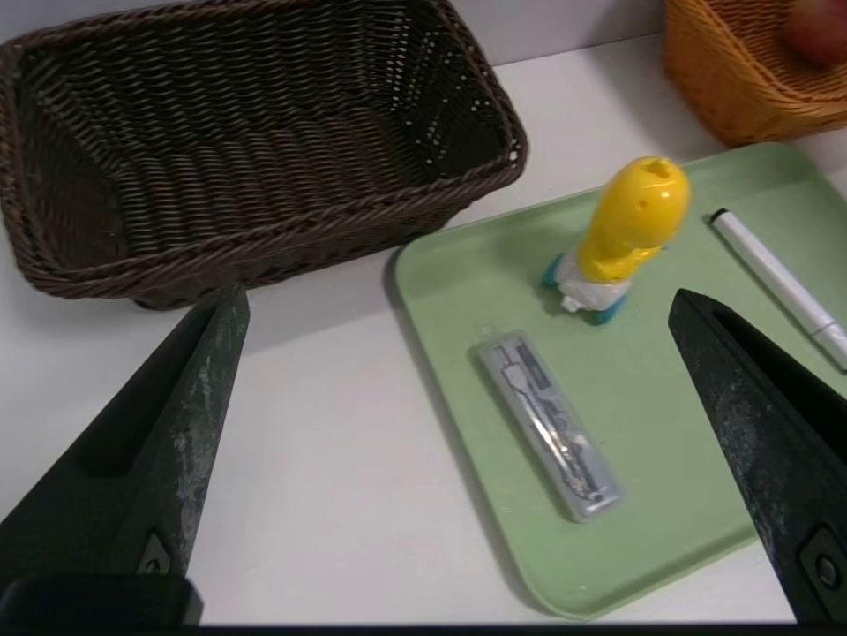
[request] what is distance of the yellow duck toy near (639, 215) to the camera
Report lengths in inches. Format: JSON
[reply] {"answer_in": 12.8}
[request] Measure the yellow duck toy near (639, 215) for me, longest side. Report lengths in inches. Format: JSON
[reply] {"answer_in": 4.6}
